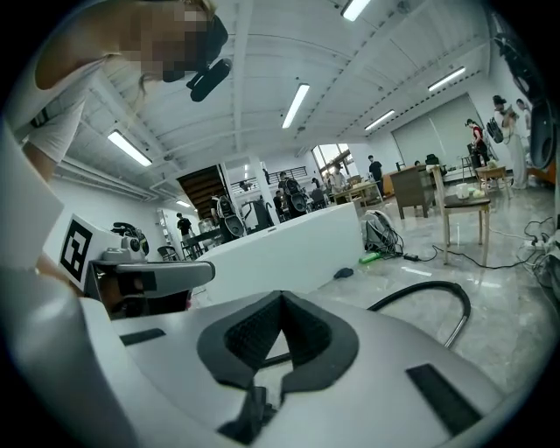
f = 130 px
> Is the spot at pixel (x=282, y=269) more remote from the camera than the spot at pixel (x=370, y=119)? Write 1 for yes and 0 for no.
0
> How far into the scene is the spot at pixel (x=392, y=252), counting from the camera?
roughly 98.3 centimetres
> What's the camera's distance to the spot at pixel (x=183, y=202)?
roughly 428.6 centimetres
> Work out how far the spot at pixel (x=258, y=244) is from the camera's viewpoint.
roughly 88.4 centimetres
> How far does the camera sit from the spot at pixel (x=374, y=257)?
roughly 108.4 centimetres
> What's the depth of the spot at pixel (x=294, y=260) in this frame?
roughly 96.5 centimetres
